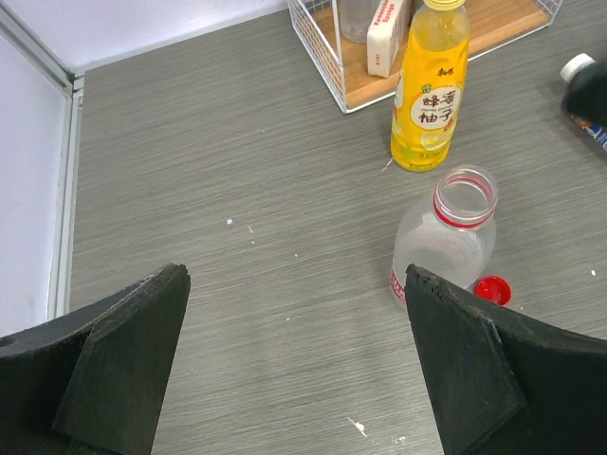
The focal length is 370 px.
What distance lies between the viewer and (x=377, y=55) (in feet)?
1.494

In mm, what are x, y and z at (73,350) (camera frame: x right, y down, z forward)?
(-47, 25, 75)

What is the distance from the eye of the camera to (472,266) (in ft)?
0.740

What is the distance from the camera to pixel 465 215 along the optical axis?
0.185 m

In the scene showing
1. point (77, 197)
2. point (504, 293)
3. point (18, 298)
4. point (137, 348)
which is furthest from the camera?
point (77, 197)

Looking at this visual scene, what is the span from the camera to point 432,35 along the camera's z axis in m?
0.286

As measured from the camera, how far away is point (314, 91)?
0.517 m

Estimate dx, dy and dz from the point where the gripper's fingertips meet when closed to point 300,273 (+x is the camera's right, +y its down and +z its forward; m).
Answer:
(-0.001, 0.031, 0.271)

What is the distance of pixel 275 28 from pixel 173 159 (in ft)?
0.868

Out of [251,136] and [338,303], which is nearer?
[338,303]

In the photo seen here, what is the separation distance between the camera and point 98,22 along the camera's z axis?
588 mm

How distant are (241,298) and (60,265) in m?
0.271

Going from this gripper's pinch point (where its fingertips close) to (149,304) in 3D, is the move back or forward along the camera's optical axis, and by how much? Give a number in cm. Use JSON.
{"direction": "back", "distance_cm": 3.7}

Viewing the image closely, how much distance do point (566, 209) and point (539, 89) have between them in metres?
0.164

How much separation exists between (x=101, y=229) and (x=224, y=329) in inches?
8.86

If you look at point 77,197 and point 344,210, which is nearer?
point 344,210

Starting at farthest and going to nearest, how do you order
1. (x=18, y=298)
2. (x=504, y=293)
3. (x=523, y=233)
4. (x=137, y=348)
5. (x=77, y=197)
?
(x=77, y=197)
(x=18, y=298)
(x=523, y=233)
(x=504, y=293)
(x=137, y=348)

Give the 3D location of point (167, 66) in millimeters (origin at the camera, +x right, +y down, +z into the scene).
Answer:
(-218, -260, 589)

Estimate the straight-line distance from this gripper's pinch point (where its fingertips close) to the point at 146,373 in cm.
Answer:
6.4

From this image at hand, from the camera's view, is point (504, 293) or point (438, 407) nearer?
point (438, 407)

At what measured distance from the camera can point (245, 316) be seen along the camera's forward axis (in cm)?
41.2

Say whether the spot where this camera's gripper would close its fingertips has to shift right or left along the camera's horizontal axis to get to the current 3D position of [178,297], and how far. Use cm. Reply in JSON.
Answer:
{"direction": "left", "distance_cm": 4.4}

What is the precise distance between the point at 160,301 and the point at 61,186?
55.1 centimetres

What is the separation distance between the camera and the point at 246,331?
15.97 inches

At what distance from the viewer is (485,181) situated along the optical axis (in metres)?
0.190

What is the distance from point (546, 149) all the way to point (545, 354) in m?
0.445

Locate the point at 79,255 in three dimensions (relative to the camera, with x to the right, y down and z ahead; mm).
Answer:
(-293, 34, 481)
